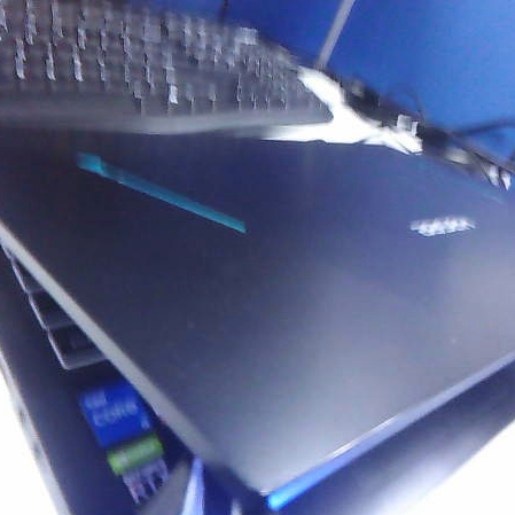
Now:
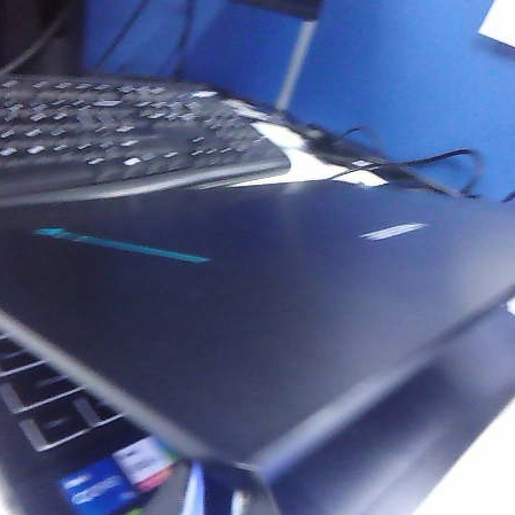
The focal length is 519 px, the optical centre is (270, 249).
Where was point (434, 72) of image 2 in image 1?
[488, 37]
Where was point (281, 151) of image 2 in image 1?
[323, 107]
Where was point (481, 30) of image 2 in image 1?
out of view
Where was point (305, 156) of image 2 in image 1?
[347, 114]
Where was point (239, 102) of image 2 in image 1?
[283, 51]
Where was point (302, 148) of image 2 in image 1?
[344, 105]
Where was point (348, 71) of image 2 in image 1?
[396, 30]
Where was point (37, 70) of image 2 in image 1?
out of view
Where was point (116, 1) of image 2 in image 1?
out of view
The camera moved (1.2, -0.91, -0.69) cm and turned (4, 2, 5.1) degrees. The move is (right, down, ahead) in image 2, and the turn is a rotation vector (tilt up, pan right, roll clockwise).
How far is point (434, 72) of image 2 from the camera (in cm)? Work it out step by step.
Same point in image 1: (488, 37)
Lens distortion: small
With the camera's turn undone = (488, 37) rotated by (-4, -2, -5.1) degrees = (444, 64)
Parallax in x = 444 - 434 = 10 px
Pixels from centre = 444 - 270 = 174 px
Depth = (focal length · move right - pixels from centre · move ahead) / parallax = (519 · 1.2 - 174 · (-0.69)) / 10 = (622.8 - (-120.06)) / 10 = 742.86 / 10 = 74.3 cm
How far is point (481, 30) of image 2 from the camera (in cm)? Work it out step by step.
Same point in image 1: out of view, so can't triangulate
Depth ≈ 69.7 cm
